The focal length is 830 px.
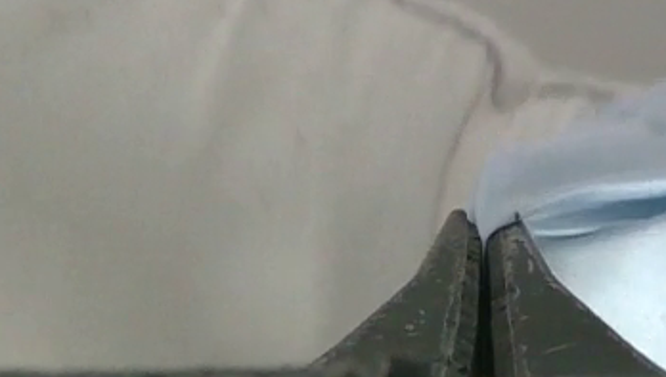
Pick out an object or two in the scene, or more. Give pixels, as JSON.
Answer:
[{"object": "pillow", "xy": [52, 87]}]

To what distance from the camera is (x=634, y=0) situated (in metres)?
0.34

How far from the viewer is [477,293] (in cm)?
10.2

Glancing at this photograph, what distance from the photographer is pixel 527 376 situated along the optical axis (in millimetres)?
75

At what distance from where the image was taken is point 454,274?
0.355 ft

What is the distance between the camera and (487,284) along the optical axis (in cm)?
10.6

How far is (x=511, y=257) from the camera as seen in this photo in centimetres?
11.4

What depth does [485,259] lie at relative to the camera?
0.377 ft
